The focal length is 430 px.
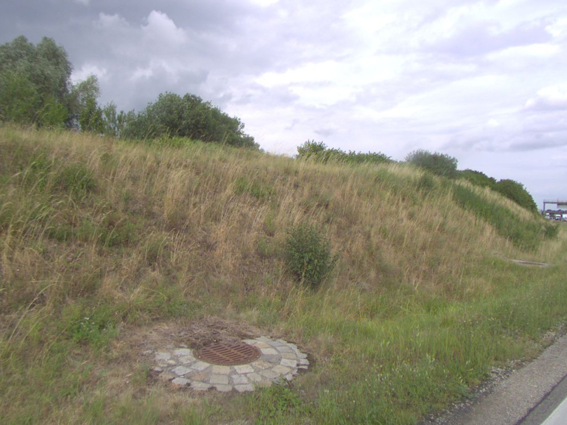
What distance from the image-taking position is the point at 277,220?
9841mm

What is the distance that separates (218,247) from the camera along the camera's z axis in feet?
25.6

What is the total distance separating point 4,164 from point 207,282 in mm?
3900

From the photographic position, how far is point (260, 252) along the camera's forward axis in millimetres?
8514

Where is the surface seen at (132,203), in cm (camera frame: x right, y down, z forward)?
(-277, -16, 760)

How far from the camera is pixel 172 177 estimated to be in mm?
9242

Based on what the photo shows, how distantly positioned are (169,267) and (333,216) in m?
5.97

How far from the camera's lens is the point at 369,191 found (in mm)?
15632

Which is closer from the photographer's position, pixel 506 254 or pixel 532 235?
pixel 506 254

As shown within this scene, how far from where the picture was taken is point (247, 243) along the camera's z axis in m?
8.45

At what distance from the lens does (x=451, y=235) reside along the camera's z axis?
16.3 meters

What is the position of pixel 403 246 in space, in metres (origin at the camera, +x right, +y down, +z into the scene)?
(3.36, 0.93, 12.36)

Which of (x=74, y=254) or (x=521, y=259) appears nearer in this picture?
(x=74, y=254)

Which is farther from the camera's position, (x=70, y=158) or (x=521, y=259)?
(x=521, y=259)

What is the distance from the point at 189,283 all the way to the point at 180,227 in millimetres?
1569

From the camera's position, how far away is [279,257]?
28.3 feet

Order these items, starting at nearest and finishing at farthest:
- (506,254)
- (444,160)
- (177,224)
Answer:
(177,224)
(506,254)
(444,160)

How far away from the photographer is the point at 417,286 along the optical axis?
9.80 m

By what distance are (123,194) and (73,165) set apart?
3.36ft

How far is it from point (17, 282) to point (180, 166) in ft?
18.0

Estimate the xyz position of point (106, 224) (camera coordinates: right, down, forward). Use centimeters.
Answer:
(-292, 20, 678)

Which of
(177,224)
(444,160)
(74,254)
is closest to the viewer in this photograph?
(74,254)

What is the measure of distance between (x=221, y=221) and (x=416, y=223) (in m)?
9.34
